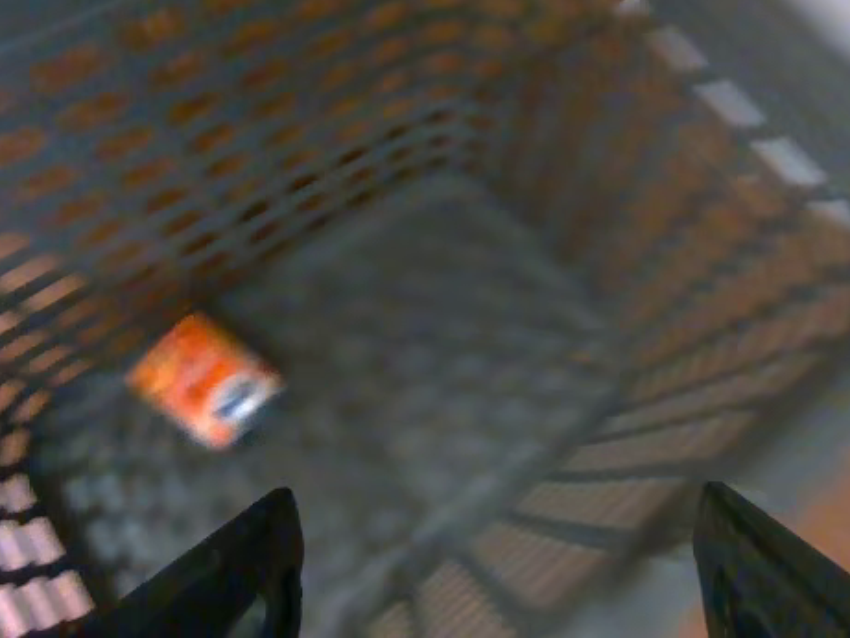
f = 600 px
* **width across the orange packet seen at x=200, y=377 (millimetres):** 77
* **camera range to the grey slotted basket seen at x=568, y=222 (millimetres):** 413
